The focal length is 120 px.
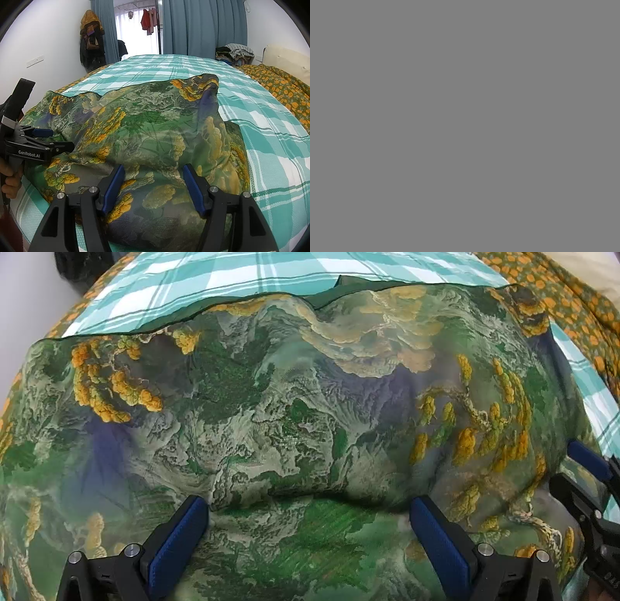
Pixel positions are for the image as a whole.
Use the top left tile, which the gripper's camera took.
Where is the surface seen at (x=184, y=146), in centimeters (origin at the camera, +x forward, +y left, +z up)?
(12.7, -3.4, -1.3)

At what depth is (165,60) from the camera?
2.786ft

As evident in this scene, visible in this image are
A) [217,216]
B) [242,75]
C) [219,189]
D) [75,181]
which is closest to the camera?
[217,216]

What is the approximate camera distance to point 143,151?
0.408ft

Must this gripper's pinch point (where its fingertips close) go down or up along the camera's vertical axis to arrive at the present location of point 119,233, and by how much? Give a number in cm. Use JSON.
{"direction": "down", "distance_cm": 3.6}

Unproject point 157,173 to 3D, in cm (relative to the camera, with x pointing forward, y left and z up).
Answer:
(11.4, -0.4, -3.8)

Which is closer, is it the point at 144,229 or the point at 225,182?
the point at 144,229

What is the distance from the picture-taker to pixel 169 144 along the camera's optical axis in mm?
129

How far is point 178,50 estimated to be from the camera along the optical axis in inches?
66.70

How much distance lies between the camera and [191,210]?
0.247 feet

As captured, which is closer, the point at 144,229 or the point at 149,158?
the point at 144,229

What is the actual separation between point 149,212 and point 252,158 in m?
0.187

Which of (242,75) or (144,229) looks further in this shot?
(242,75)

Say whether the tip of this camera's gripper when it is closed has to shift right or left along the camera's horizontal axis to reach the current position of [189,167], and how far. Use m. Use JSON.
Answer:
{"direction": "right", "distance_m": 0.031}

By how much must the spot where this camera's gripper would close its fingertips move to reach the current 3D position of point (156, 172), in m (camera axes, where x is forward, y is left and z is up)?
(-0.015, -0.002, -0.001)

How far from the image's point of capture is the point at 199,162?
11.8cm

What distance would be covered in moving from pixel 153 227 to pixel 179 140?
9.3cm

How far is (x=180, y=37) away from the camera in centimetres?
152.3

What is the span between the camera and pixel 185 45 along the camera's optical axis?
1621 millimetres

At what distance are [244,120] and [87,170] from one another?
339 mm

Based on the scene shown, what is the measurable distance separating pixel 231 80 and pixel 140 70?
52.2cm

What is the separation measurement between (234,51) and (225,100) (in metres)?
1.917

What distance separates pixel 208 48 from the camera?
4.813 ft

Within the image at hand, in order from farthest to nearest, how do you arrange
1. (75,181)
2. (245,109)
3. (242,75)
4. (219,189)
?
(242,75), (245,109), (75,181), (219,189)

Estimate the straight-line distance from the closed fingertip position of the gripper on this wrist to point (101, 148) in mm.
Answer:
67

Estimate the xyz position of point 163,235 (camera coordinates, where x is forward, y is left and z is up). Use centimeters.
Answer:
(6.2, -0.7, -7.1)

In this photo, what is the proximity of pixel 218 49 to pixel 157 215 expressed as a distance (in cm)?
229.0
